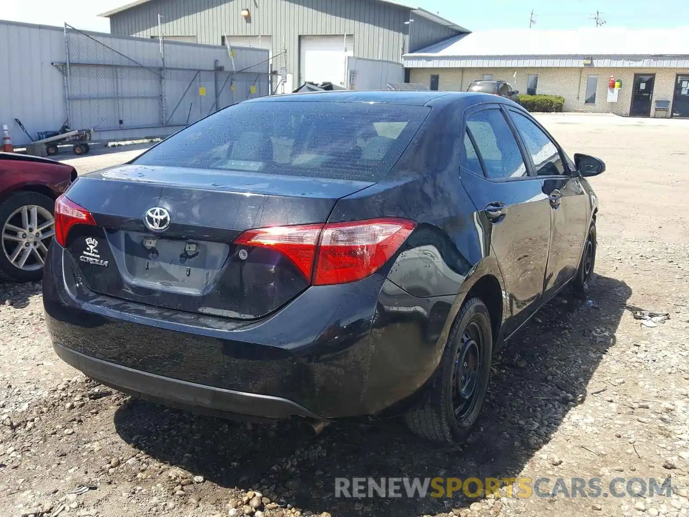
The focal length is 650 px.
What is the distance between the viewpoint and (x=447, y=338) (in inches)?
108

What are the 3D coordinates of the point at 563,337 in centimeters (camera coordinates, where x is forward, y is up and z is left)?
(471, -57, -158)

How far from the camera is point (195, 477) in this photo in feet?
9.34

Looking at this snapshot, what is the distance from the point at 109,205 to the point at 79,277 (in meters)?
0.35

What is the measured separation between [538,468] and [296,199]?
1.69 meters

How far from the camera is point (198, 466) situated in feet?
9.61

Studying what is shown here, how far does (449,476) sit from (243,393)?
3.57 ft

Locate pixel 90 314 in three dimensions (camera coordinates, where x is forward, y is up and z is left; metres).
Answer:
(2.68, -0.23, 1.04)

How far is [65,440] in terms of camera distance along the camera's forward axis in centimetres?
313

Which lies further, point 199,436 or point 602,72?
point 602,72

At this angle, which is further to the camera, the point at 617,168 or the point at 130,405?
the point at 617,168

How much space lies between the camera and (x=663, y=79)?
40.0 metres

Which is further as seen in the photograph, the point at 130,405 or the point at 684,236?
the point at 684,236

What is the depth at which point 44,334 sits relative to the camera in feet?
14.6

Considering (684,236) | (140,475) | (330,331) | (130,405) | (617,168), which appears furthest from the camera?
(617,168)

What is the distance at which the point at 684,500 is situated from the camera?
9.10 ft

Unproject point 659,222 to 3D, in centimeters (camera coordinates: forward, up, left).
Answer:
(901, 50, -433)

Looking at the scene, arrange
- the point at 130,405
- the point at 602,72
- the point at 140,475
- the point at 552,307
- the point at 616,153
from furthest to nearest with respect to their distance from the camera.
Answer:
1. the point at 602,72
2. the point at 616,153
3. the point at 552,307
4. the point at 130,405
5. the point at 140,475

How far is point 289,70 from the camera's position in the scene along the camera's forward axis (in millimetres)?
40188

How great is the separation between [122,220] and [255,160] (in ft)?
2.29

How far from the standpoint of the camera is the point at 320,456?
3.05 meters

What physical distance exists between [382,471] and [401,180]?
131 cm

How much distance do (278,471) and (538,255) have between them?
1997 millimetres
